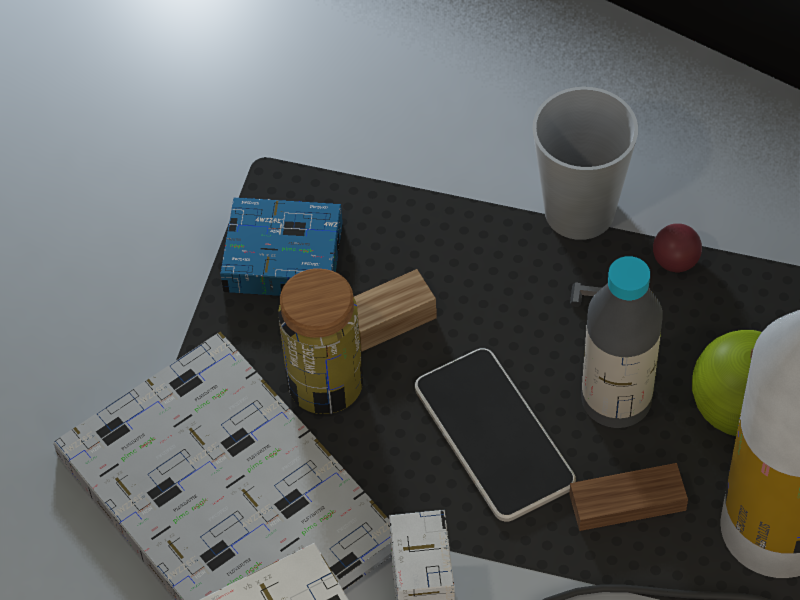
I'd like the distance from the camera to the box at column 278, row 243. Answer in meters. 1.84 m
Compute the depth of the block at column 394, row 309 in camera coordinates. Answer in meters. 1.80 m
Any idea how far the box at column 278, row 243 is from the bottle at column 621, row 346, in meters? 0.32 m
